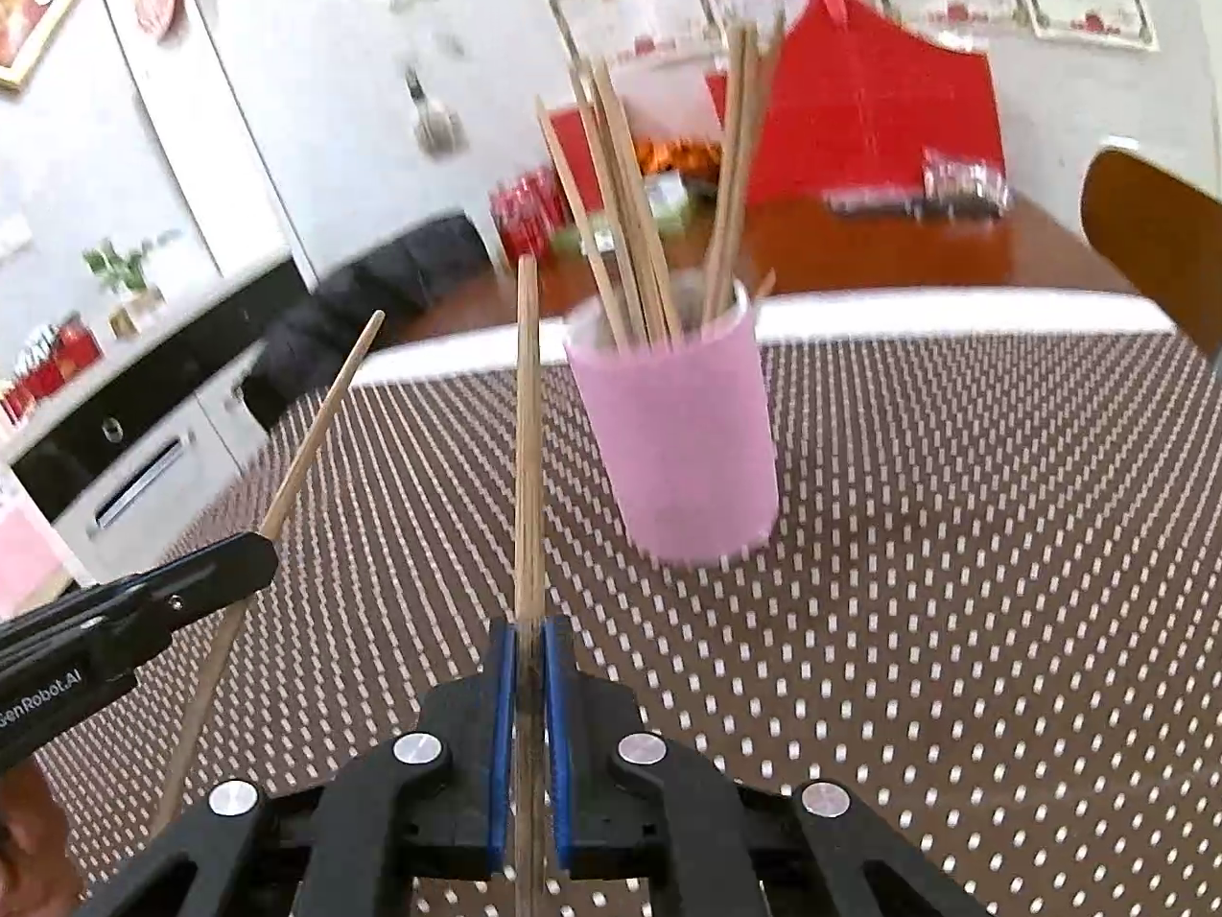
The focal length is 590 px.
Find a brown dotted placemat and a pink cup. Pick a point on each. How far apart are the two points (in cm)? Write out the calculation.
Brown dotted placemat: at (1013, 611), depth ≈ 17.3 cm
Pink cup: at (677, 420), depth ≈ 22.2 cm
Offset in the image plane ≈ 15.6 cm
Depth offset = 22.2 - 17.3 = 4.9 cm
Straight-line distance = √(offset in the image plane² + depth offset²) = √(15.6² + 4.9²) = 16.4 cm
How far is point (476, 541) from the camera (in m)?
0.335
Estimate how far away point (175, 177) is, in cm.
128.1
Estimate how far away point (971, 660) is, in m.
0.169
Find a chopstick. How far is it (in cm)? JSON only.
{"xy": [528, 372], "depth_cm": 17.4}
